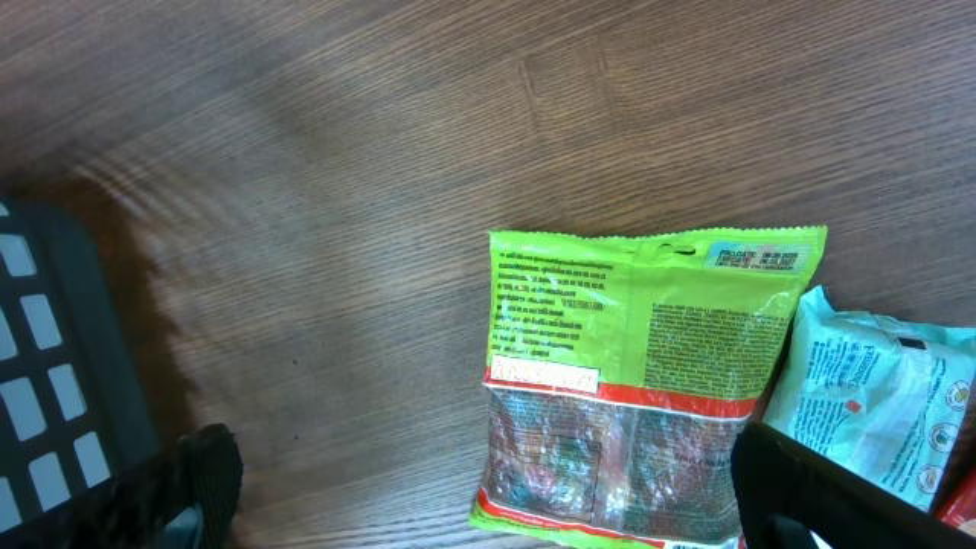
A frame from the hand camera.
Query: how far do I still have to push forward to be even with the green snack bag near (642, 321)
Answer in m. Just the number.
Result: 0.118
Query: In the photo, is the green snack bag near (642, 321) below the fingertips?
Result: no
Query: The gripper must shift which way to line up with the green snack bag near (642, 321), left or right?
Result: right
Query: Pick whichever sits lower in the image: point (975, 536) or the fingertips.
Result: point (975, 536)
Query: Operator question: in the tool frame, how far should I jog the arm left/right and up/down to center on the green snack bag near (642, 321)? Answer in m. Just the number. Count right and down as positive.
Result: (0.068, 0.043)
